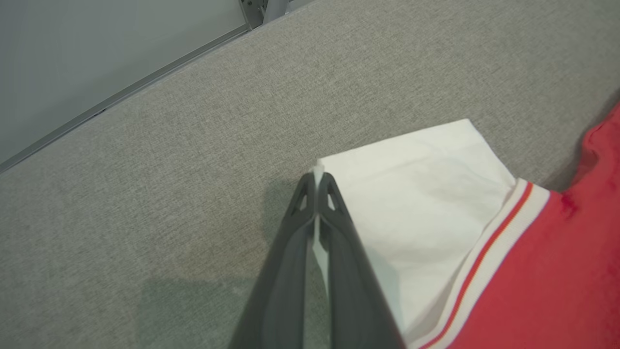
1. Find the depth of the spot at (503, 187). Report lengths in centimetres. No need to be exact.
Somewhere near 15 cm.
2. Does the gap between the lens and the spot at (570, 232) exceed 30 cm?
no
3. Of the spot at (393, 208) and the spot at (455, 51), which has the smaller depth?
The spot at (393, 208) is the nearer one.
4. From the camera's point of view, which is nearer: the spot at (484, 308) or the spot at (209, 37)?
Looks like the spot at (484, 308).
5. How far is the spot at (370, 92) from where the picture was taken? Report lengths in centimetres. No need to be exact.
I'd say 17 cm.
